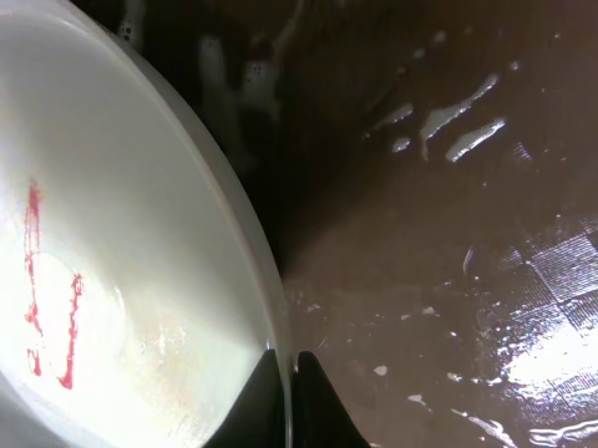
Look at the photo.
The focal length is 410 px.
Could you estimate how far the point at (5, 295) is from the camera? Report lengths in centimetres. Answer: 15.0cm.
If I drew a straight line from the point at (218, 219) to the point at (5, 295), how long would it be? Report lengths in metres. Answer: 0.107m.
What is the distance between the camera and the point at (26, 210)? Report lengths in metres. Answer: 0.128m.
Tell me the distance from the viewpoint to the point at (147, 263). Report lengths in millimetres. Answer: 117mm.
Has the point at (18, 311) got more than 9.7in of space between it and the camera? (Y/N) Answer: N.
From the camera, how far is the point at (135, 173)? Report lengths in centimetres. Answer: 10.6cm.
